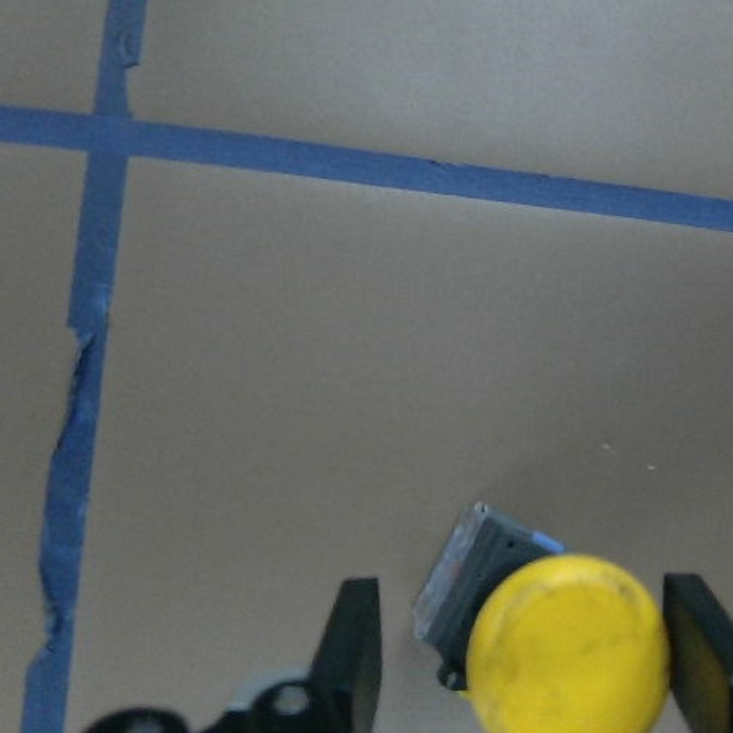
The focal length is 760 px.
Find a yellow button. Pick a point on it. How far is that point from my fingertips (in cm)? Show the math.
Where the fingertips would meet: at (518, 615), depth ≈ 16.0 cm
Yellow button: at (566, 650), depth ≈ 13.5 cm
Ahead = object depth − fingertip depth = 13.5 − 16.0 = -2.5 cm
Right of the fingertips ≈ 0.7 cm
Down from the fingertips ≈ -0.3 cm
Straight-line distance = √(ahead² + right² + down²) = √((-2.5)² + 0.7² + (-0.3)²) = 2.6 cm
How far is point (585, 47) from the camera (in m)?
0.229
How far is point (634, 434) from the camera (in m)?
0.222
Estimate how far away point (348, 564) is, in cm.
20.2
